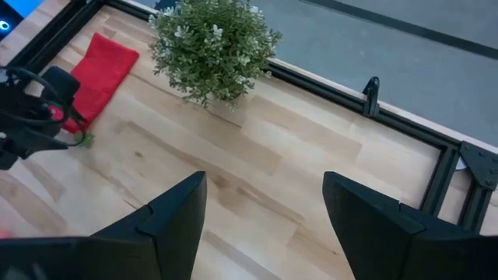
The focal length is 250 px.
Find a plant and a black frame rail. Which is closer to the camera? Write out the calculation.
Plant: at (213, 45), depth ≈ 34.0 cm
Black frame rail: at (479, 159), depth ≈ 39.7 cm
Compare the depths: 34.0 < 39.7
Closer to the camera: plant
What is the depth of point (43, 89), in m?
0.400
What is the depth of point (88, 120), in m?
0.538
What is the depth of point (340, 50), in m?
1.587
